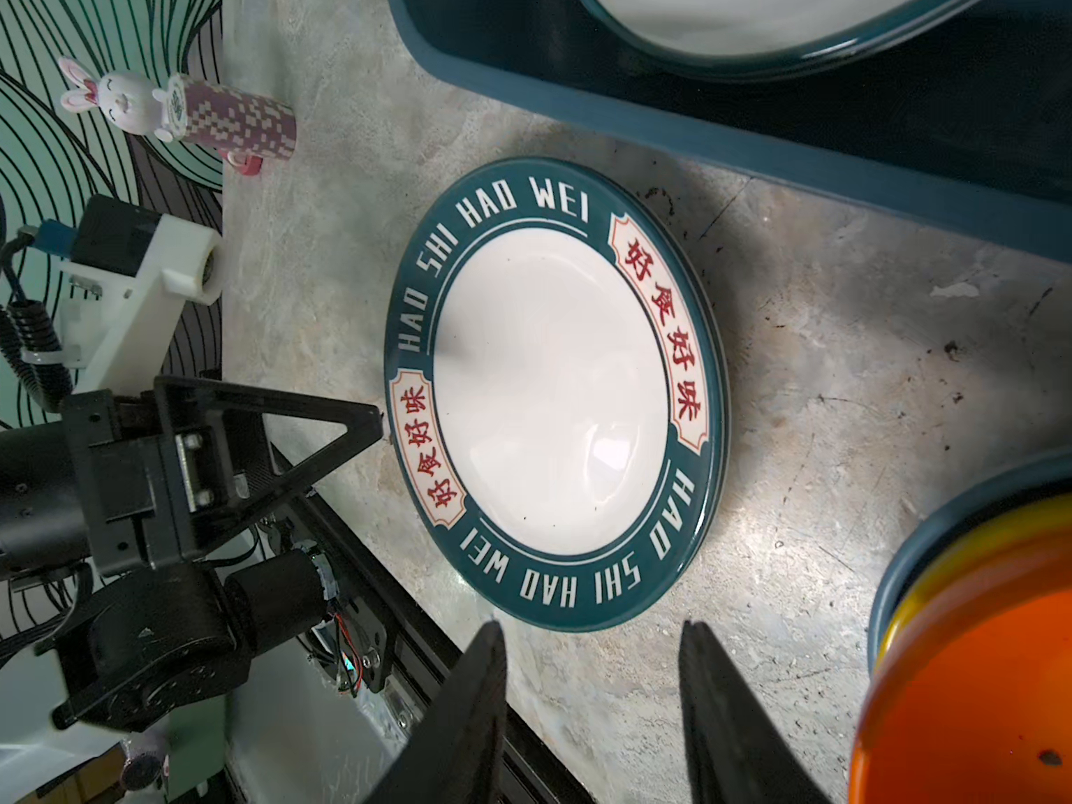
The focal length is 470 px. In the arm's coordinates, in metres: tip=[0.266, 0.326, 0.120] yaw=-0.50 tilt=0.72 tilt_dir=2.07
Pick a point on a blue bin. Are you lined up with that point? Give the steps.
Blue bin: at (1043, 130)
Spot straight below the gripper: (756, 489)
Error right in the picture ≈ 0.073 m
Error up in the picture ≈ 0.108 m
Picture right, in the arm's axes = (cos(yaw), sin(yaw)) = (cos(-0.50), sin(-0.50)) = (0.878, -0.479)
Picture up, in the arm's axes = (-sin(yaw), cos(yaw)) = (0.479, 0.878)
Move = error right × picture right + error up × picture up = 0.073 × (0.878, -0.479) + 0.108 × (0.479, 0.878) = (0.116, 0.060) m
New position = tip + move = (0.266, 0.326) + (0.116, 0.060) = (0.382, 0.386) m
Length of the move = √(0.116² + 0.060²) = 0.131 m
Lined up (within 0.02 m)? 0.131 ≥ 0.02, so no
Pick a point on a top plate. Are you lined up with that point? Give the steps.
Top plate: at (554, 371)
Spot straight below the gripper: (756, 489)
Error right in the picture ≈ -0.095 m
Error up in the picture ≈ 0.040 m
Picture right, in the arm's axes = (cos(yaw), sin(yaw)) = (cos(-0.50), sin(-0.50)) = (0.878, -0.479)
Picture up, in the arm's axes = (-sin(yaw), cos(yaw)) = (0.479, 0.878)
Move = error right × picture right + error up × picture up = -0.095 × (0.878, -0.479) + 0.040 × (0.479, 0.878) = (-0.064, 0.081) m
New position = tip + move = (0.266, 0.326) + (-0.064, 0.081) = (0.202, 0.407) m
Length of the move = √((-0.064)² + 0.081²) = 0.103 m
Lined up (within 0.02 m)? 0.103 ≥ 0.02, so no
